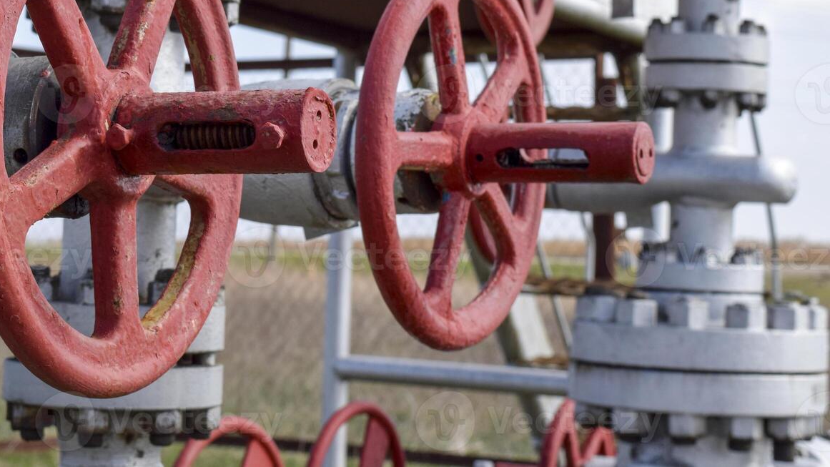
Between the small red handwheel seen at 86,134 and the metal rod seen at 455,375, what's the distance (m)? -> 1.71 m.
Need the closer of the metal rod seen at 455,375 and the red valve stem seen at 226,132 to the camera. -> The red valve stem.
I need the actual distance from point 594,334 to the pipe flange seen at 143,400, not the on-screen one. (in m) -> 0.59 m.
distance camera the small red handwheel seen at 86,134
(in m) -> 1.35 m.
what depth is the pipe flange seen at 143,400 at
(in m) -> 1.76 m.
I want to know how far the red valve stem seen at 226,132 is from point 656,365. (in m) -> 0.91 m.
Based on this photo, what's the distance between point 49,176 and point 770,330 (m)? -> 1.06 m.
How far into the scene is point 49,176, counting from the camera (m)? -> 1.31 m.
